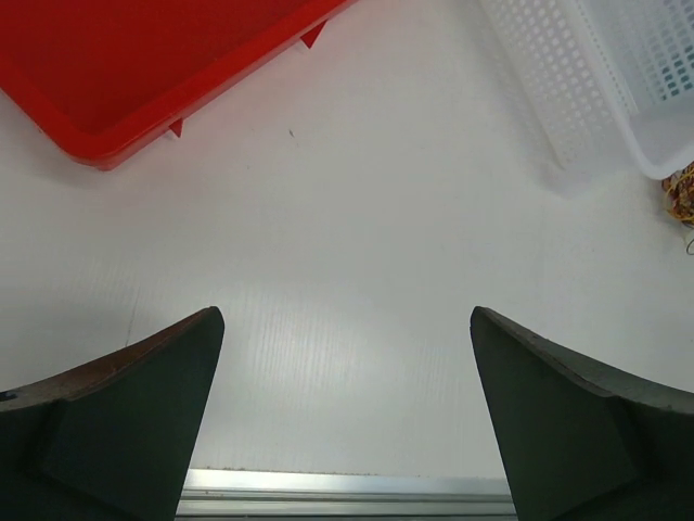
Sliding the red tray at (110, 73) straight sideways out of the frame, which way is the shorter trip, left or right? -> left
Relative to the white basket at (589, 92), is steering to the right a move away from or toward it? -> toward
